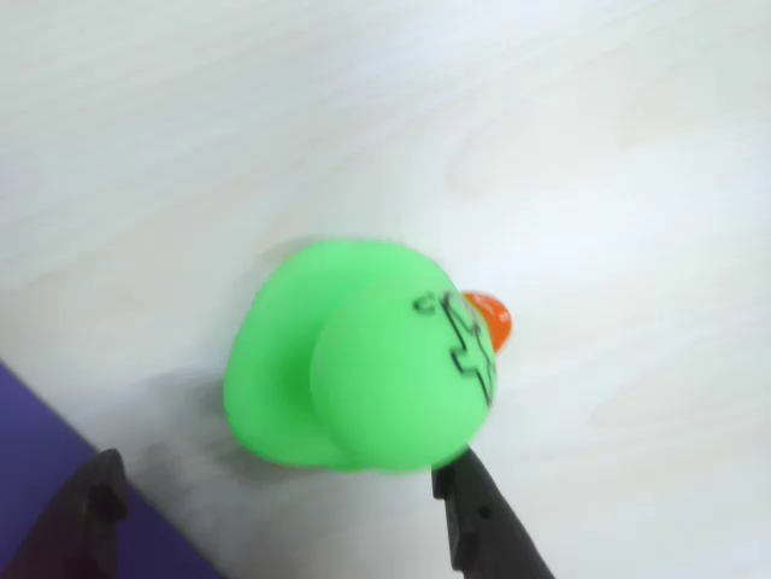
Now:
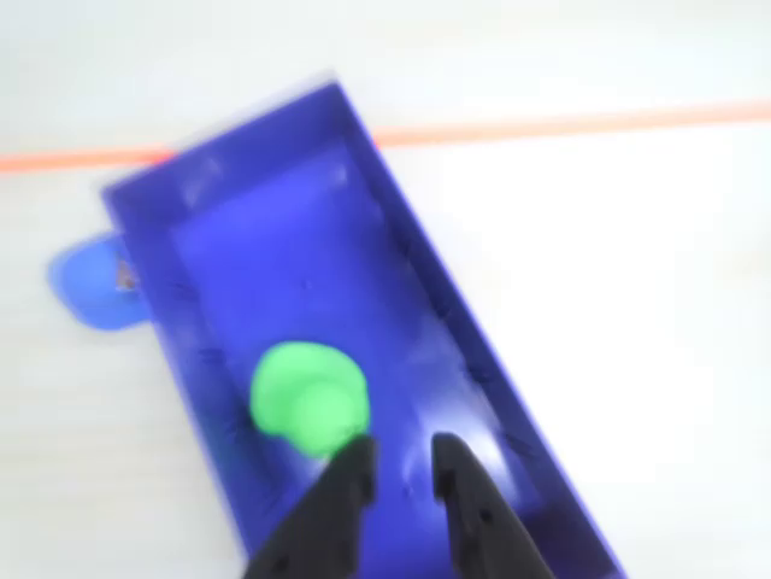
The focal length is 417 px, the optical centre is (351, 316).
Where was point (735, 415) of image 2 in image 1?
[632, 324]
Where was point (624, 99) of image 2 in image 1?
out of view
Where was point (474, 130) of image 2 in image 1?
out of view
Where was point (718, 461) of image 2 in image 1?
[604, 405]
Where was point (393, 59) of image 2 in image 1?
out of view
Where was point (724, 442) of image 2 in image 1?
[613, 372]
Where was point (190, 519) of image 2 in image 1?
out of view
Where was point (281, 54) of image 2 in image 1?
out of view
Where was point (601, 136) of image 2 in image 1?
out of view
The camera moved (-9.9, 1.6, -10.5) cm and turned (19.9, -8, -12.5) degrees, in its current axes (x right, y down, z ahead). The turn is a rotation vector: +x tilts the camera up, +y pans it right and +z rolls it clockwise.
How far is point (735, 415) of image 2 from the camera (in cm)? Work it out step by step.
Same point in image 1: (632, 324)
Lens distortion: small
With the camera's turn undone = (632, 324) rotated by (-19.9, 8, 12.5) degrees = (735, 572)
Parallax in y = 572 - 415 = 157 px
Pixels from centre = 572 - 316 = 256 px
Depth = (focal length * move down - pixels from centre * move ahead) / parallax = (417 * 1.6 - 256 * (-10.5)) / 157 = (667.2 - (-2688)) / 157 = 3355.2 / 157 = 21.4 cm
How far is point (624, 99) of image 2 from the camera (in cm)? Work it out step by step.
Same point in image 1: out of view, so can't triangulate
Depth ≈ 26.9 cm
